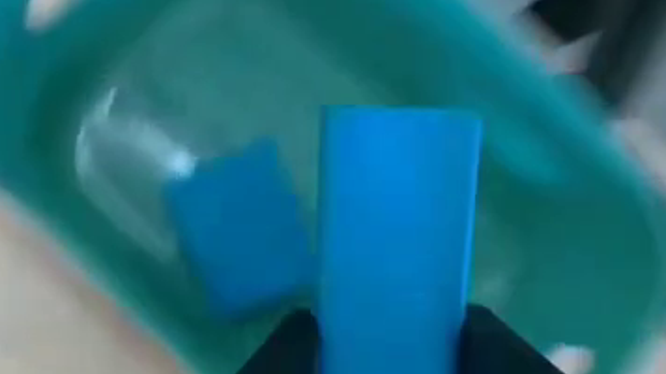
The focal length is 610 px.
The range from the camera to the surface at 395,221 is 9 centimetres.
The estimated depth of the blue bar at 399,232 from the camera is 9 centimetres.
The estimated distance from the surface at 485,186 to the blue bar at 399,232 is 10 centimetres.
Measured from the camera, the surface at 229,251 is 16 centimetres away.
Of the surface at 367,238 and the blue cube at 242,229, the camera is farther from the blue cube at 242,229.
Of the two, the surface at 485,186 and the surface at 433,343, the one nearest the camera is the surface at 433,343.
